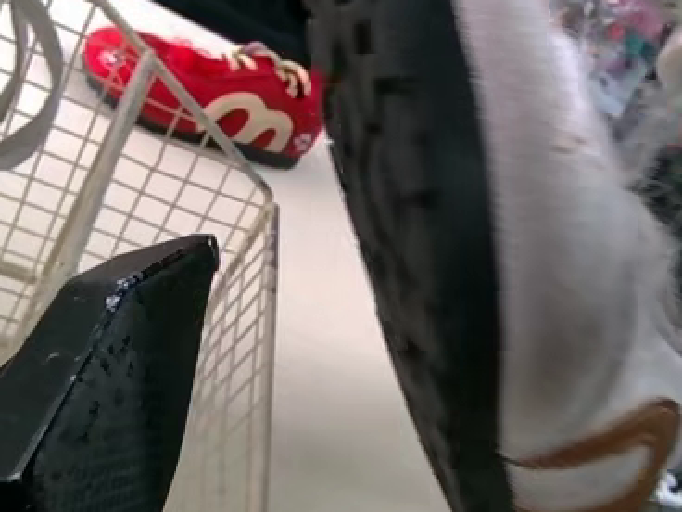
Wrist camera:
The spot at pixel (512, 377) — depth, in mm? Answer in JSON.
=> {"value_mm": 102}
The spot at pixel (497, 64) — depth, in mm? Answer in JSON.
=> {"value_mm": 88}
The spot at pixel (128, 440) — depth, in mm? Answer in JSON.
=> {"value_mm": 75}
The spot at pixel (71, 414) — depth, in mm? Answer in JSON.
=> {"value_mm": 65}
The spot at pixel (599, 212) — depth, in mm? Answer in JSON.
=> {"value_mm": 92}
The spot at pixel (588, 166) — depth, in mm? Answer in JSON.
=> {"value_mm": 91}
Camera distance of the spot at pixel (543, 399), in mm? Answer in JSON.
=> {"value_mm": 105}
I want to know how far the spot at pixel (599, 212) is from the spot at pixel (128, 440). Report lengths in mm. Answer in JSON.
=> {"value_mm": 62}
